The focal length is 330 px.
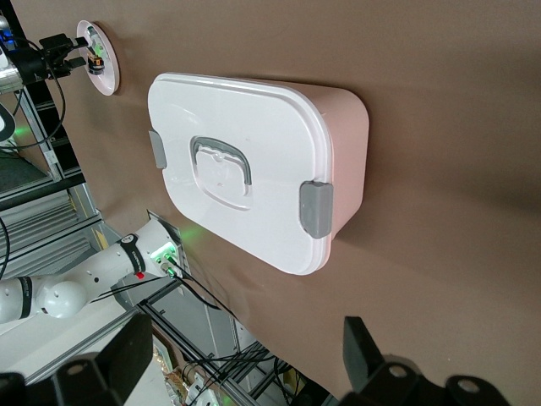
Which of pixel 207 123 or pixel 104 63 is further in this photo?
pixel 104 63

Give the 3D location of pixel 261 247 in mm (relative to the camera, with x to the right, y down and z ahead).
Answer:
(-15, 59, 452)

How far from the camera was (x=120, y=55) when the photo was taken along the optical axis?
804 mm

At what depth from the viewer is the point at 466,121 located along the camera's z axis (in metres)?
0.358

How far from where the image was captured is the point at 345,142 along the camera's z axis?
37.3 cm

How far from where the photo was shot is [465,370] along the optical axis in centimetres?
50.4

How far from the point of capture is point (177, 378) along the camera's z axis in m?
1.855

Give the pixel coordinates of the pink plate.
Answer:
(106,55)

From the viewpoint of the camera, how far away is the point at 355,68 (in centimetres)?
41.7

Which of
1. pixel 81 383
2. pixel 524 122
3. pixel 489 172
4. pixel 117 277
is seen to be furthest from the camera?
pixel 117 277

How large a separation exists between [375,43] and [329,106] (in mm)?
108

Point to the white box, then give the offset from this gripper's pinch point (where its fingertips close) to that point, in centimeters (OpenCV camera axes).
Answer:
(246, 187), offset (-2.3, -8.2, 25.7)

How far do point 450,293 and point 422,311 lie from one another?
0.216 ft

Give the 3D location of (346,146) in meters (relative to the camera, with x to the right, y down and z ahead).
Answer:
(0.085, -0.067, 0.378)

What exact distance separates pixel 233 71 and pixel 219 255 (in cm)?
51.5

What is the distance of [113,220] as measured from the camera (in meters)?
1.481

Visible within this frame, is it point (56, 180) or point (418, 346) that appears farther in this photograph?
point (56, 180)

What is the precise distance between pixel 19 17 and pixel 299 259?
143.3cm

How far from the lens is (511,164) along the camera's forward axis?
13.62 inches
